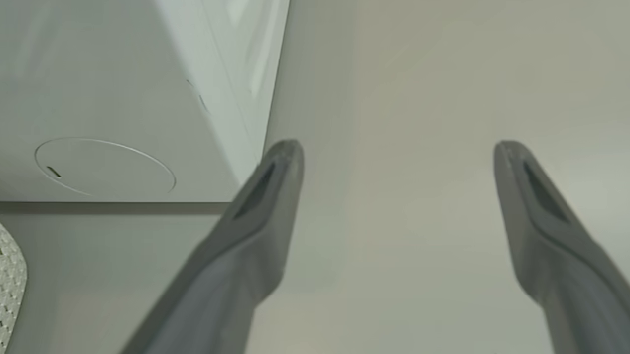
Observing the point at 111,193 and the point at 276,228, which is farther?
the point at 111,193

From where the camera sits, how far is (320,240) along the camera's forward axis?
498mm

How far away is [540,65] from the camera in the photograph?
2.005ft

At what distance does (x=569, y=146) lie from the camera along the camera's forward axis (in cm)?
53.3

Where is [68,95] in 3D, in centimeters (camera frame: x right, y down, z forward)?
(-17.4, -5.9, 36.3)

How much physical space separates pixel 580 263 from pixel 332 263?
414mm

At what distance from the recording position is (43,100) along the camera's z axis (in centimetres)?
37.0

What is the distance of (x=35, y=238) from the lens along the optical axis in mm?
524

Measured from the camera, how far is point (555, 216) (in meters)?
0.09

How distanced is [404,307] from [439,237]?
8.2 cm

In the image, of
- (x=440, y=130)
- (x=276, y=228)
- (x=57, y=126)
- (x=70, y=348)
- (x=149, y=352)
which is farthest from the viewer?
(x=440, y=130)

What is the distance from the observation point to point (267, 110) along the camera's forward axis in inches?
22.26

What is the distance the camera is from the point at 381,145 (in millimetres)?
562

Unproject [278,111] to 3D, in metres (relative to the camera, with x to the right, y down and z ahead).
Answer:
(-0.046, -0.083, 0.607)

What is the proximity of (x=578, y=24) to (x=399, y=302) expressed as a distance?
499 mm

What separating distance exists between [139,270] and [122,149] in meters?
0.14

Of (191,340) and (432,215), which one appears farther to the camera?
(432,215)

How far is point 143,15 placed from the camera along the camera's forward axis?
29.7 centimetres

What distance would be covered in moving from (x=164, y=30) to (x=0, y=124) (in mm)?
181

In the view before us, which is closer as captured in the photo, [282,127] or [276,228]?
[276,228]

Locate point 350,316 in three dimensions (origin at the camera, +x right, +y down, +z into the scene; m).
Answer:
(0.032, 0.127, 0.452)

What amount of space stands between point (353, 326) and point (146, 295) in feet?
0.65

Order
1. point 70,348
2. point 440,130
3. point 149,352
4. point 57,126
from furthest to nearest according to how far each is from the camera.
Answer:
point 440,130, point 70,348, point 57,126, point 149,352
